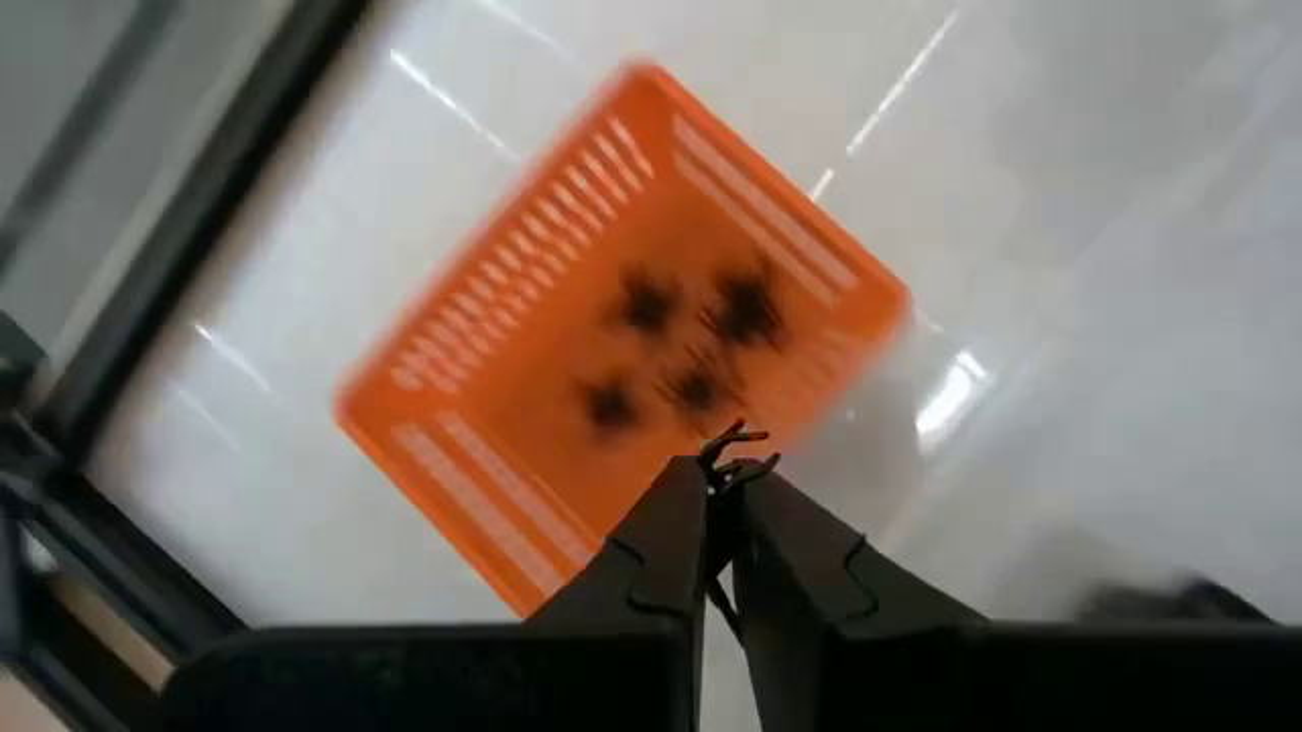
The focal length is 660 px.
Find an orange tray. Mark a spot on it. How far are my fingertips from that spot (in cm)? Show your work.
Where the fingertips would meet: pixel (718, 488), depth ≈ 11.0 cm
Orange tray: pixel (662, 303), depth ≈ 25.0 cm
Forward = object depth − fingertip depth = 25.0 − 11.0 = 14.0 cm
Right of the fingertips ≈ -0.8 cm
Down from the fingertips ≈ -4.5 cm
Straight-line distance = √(forward² + right² + down²) = √(14.0² + (-0.8)² + (-4.5)²) = 14.7 cm
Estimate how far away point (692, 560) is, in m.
0.07
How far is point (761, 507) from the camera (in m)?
0.09
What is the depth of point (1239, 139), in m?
0.22
